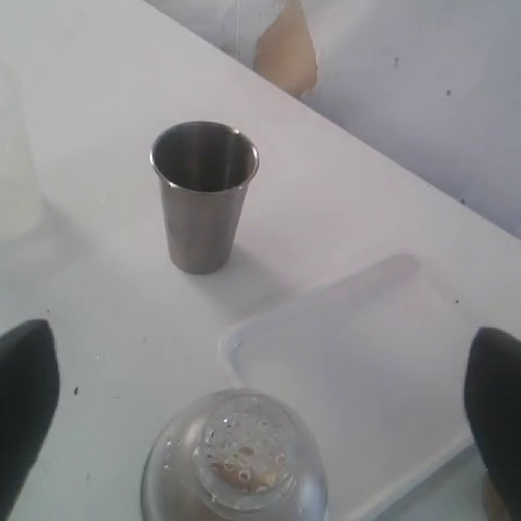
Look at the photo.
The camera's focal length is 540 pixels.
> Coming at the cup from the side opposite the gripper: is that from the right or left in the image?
left
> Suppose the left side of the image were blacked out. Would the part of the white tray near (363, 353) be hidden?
no
